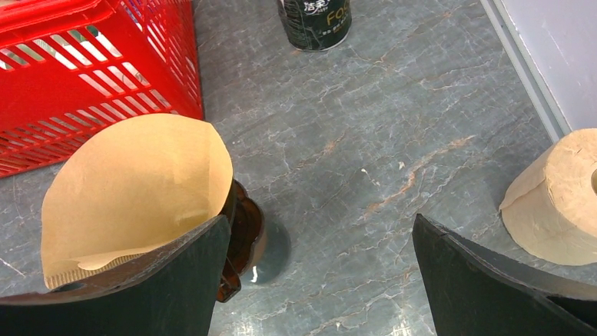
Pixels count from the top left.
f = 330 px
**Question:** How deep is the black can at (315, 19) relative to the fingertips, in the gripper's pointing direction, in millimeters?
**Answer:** 360 millimeters

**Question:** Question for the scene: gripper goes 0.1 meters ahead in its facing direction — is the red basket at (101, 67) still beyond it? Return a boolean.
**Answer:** True

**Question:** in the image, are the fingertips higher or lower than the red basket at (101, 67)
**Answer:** Lower

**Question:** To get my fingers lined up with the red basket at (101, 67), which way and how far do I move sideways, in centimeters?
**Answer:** Left: 21.3 centimeters

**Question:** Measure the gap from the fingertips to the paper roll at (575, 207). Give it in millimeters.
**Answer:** 248 millimeters

